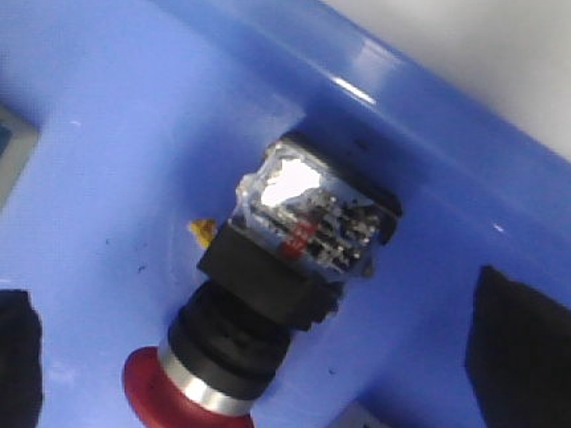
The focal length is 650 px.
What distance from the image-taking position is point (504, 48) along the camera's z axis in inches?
6.70

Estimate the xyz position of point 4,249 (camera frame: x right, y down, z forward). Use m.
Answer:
(-0.088, 0.011, 0.202)

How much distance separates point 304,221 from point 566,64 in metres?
0.080

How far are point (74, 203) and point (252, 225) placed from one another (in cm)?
6.9

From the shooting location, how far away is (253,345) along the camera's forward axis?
0.160 m

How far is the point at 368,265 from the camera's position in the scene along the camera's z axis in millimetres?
153

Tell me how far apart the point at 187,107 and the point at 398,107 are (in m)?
0.061

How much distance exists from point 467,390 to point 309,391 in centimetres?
4.4

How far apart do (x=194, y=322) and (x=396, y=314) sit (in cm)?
5.8

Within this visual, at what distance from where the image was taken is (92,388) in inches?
8.20

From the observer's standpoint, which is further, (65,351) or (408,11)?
(65,351)

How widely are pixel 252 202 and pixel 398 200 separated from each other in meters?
0.037

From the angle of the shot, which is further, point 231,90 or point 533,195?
point 231,90

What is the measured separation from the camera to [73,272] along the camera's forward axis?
20.0cm

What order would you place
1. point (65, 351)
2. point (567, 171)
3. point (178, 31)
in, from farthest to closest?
point (65, 351), point (178, 31), point (567, 171)

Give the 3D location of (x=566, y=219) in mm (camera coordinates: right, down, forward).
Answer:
(67, 1, 160)

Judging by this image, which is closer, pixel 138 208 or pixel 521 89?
pixel 521 89

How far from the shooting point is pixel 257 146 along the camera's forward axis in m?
0.183

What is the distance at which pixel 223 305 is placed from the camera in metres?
0.161

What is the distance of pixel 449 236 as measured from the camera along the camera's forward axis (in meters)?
0.177

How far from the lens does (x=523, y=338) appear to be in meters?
0.097

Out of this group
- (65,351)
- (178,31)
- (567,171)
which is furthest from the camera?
(65,351)

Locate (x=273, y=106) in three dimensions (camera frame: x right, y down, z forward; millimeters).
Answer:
(-3, -30, 180)
